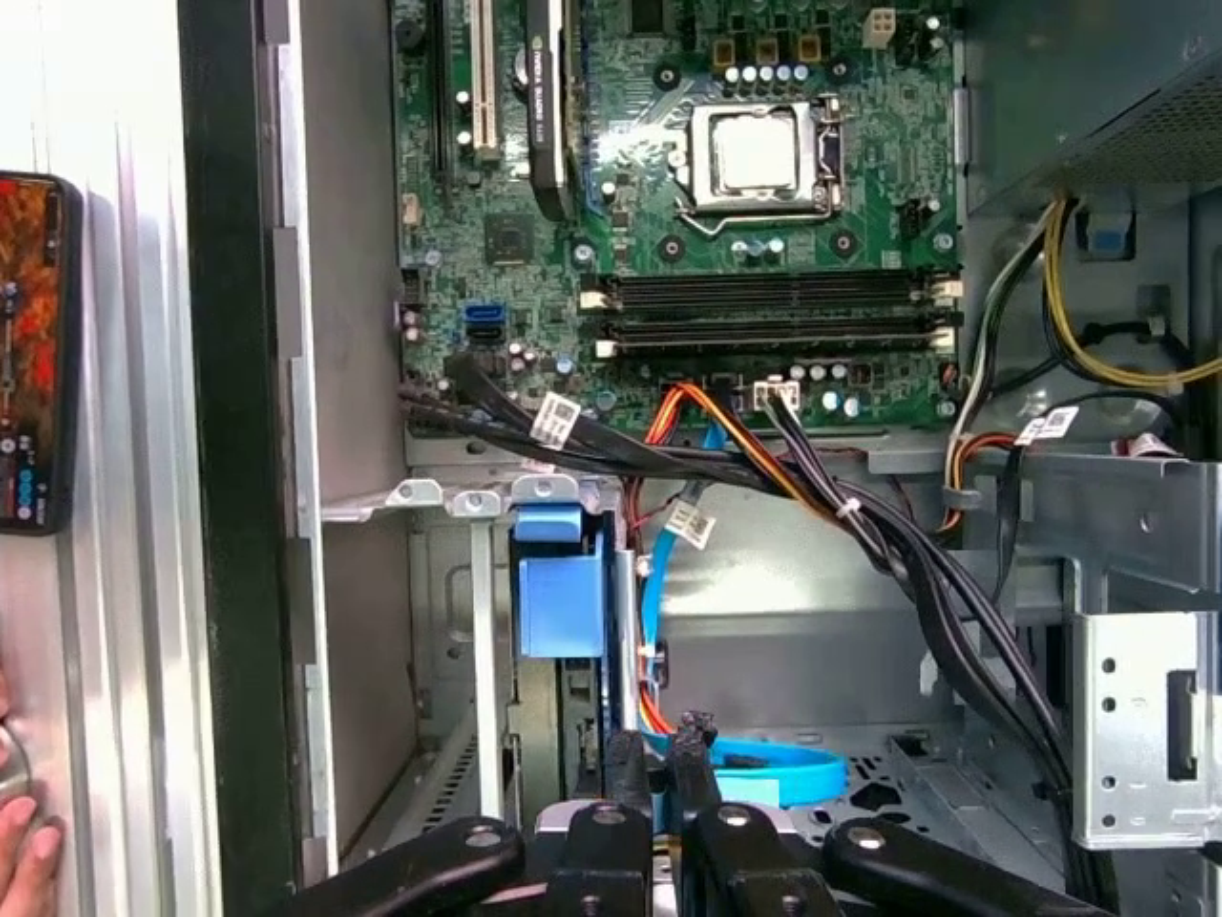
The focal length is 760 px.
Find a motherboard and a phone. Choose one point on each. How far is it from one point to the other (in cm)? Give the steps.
Motherboard: at (659, 191), depth ≈ 33.4 cm
Phone: at (41, 205), depth ≈ 34.4 cm
Difference in the image plane ≈ 28.4 cm
Depth difference = 34.4 − 33.4 = 1.0 cm
Straight-line distance = √(difference in the image plane² + depth difference²) = √(28.4² + 1.0²) = 28.4 cm
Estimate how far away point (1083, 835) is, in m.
0.193
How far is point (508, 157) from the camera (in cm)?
33.3
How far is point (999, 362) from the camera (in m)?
0.340
